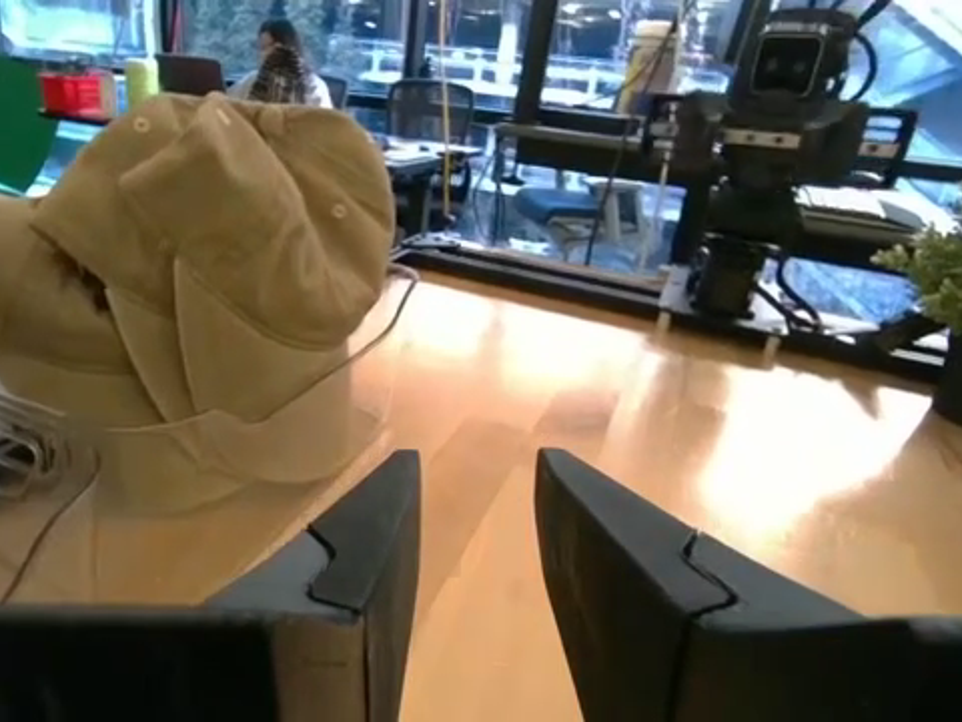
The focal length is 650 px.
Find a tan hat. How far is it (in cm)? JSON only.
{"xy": [217, 207], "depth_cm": 28.8}
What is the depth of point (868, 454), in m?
0.483
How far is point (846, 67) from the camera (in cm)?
49.1
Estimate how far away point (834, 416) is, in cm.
53.7
